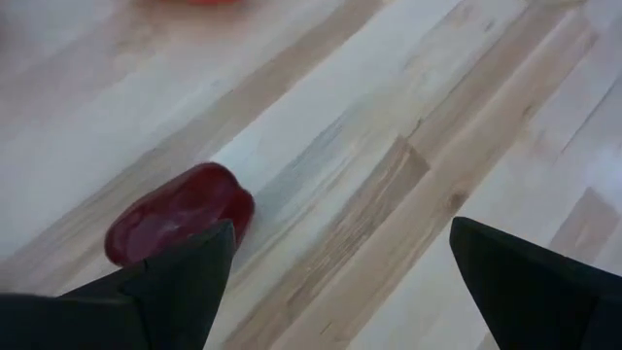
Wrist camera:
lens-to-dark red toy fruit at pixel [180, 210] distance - 17.8cm
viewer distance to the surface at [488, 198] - 28.3cm
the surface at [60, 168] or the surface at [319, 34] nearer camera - the surface at [60, 168]
